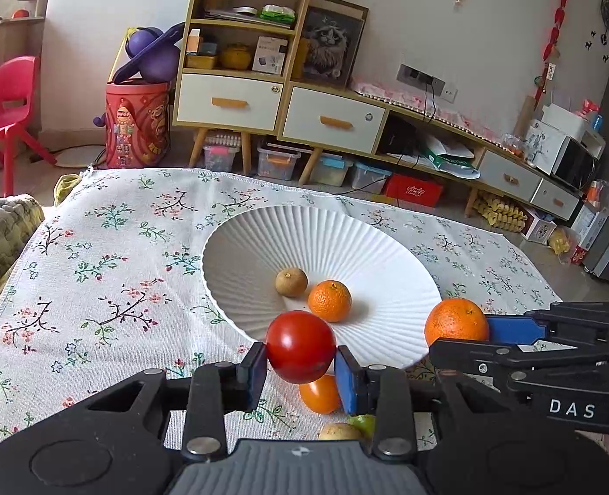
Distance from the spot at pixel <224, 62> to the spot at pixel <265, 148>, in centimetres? about 38.4 cm
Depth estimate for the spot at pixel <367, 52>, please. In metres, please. about 1.211 m
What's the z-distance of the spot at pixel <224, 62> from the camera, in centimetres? about 104.7 cm
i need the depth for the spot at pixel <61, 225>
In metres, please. about 0.267 m
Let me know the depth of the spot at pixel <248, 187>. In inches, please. about 17.0 in
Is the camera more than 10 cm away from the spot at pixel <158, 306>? yes
